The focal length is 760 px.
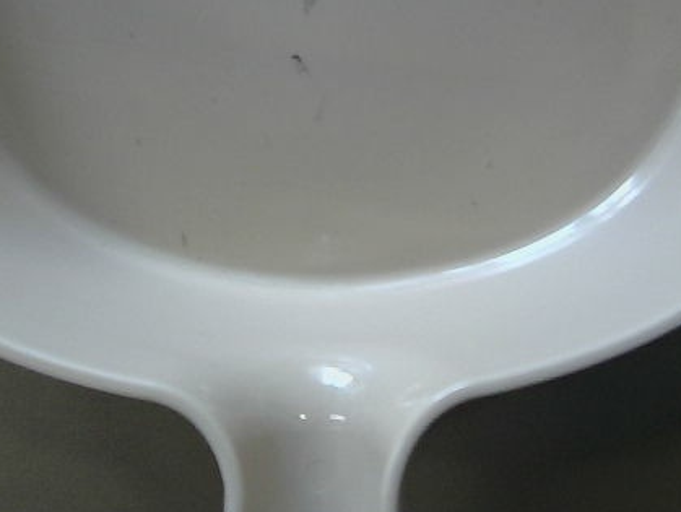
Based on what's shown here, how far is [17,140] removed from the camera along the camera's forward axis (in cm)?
18.9

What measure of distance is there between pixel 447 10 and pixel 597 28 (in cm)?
3.8

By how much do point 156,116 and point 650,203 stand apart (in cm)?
12.5

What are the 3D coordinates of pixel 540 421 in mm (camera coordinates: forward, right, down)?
(193, 50, 42)

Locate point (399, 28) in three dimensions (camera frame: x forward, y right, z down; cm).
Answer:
(18.6, 1.5, -5.7)

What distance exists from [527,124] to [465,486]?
0.304ft

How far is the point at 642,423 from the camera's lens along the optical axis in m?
0.19

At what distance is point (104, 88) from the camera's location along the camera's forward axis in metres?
0.19

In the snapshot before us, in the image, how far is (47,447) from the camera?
194 mm

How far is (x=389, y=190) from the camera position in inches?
7.45

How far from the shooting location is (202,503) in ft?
0.64

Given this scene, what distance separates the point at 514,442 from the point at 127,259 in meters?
0.11

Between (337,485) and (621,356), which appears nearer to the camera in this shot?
(337,485)

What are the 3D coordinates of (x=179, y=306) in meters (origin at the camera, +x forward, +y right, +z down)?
(0.182, -0.039, 0.012)

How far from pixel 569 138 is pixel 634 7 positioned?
0.120ft

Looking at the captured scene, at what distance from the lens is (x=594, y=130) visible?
7.43 inches

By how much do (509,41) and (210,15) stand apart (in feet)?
0.24

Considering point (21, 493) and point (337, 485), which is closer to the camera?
point (337, 485)

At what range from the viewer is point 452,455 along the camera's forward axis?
0.635 ft

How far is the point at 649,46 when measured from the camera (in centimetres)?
18.7
